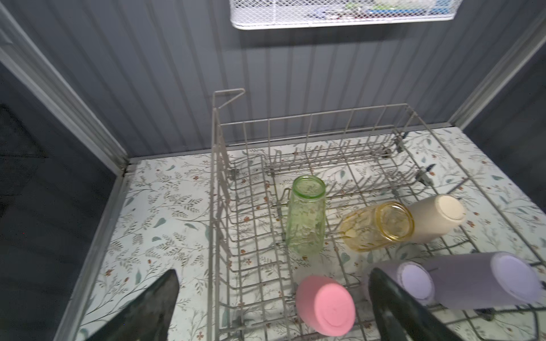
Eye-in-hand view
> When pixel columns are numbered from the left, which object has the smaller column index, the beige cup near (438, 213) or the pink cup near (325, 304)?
the pink cup
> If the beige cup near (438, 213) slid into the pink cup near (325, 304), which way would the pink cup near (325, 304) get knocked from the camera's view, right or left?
left
